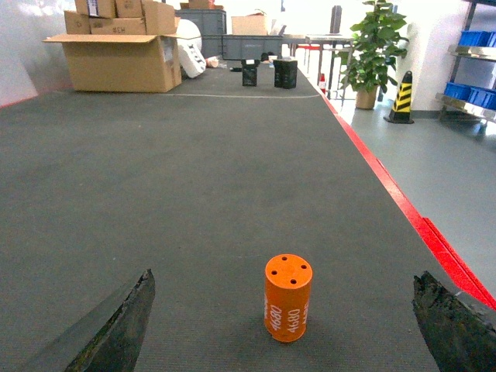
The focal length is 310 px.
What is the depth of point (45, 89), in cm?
144.1
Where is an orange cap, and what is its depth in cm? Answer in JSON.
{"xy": [287, 297], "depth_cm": 27.5}
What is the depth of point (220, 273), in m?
0.392
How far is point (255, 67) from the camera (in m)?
1.563
